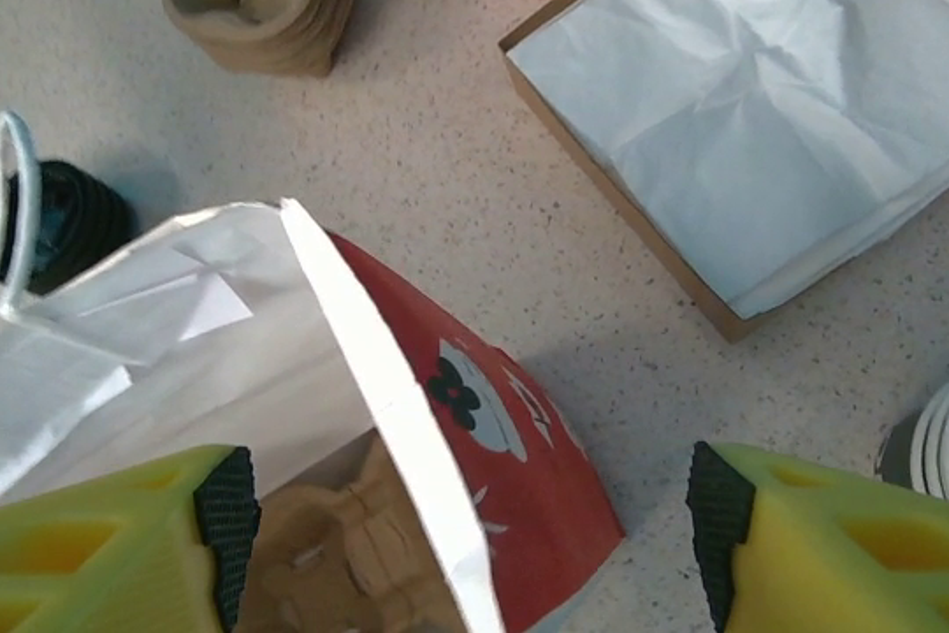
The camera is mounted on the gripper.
Prompt: Would the test x > width / 2 evaluate to true for the white napkin at (770,78)?
Response: yes

Prompt: Someone directly in front of the camera, looking back at it, wants to face the white napkin at (770,78). Should they turn right or left?
Response: left

